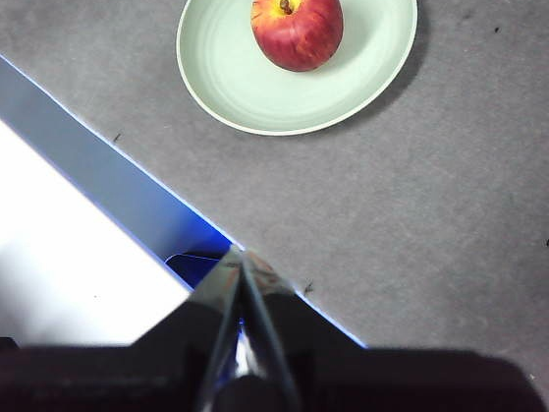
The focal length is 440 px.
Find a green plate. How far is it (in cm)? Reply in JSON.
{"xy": [255, 96], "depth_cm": 38.4}
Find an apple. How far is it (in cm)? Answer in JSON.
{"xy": [297, 19], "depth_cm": 32.4}
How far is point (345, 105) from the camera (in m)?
0.351
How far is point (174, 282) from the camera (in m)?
0.353
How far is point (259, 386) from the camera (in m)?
0.081
